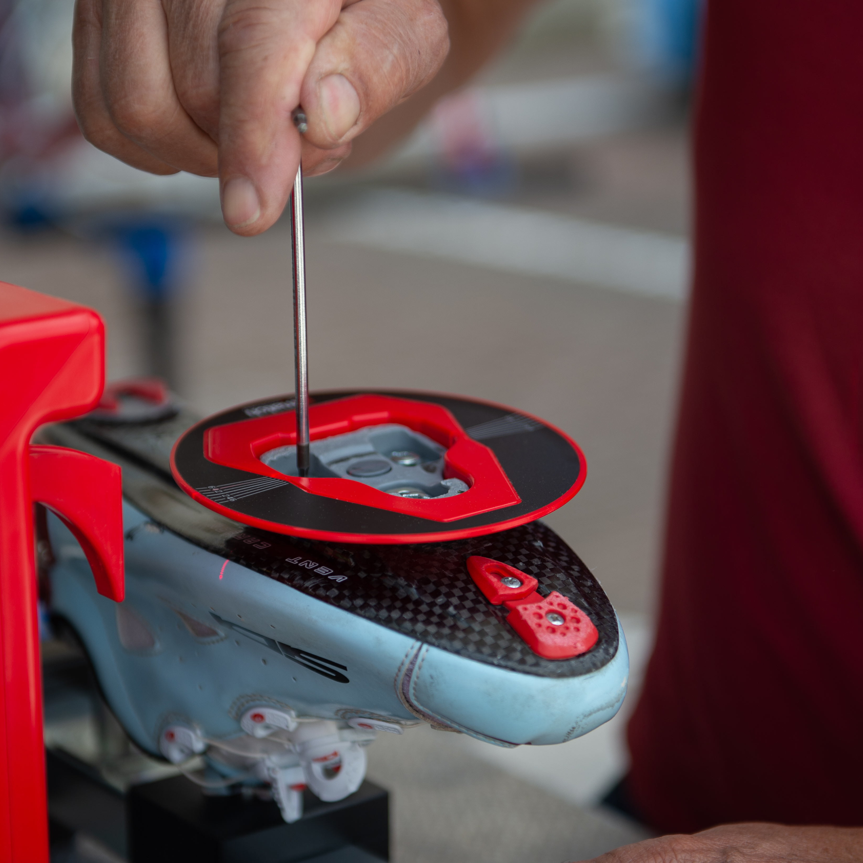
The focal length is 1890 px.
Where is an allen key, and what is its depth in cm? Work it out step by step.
Pixel: (300, 320)
Opposite edges: (297, 110), (302, 476)
Span in the image = sqrt((302 - 297)^2 + (476 - 110)^2) = 366 px
True span: about 9.8 cm
Depth = focal length * true span / span in the image = 1890 * 9.8 / 366 = 50.6 cm
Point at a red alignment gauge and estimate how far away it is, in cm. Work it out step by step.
Pixel: (381, 468)
Opposite edges: (171, 464), (584, 468)
Span in the image = sqrt((584 - 171)^2 + (468 - 464)^2) = 413 px
True span: about 11.4 cm
Depth = focal length * true span / span in the image = 1890 * 11.4 / 413 = 52.2 cm
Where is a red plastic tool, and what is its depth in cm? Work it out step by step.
Pixel: (356, 417)
Opposite edges: (208, 430), (508, 480)
Span in the image = sqrt((508 - 208)^2 + (480 - 430)^2) = 304 px
True span: about 8.6 cm
Depth = focal length * true span / span in the image = 1890 * 8.6 / 304 = 53.5 cm
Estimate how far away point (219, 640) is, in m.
0.518
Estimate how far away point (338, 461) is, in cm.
53.6
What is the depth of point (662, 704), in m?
0.792
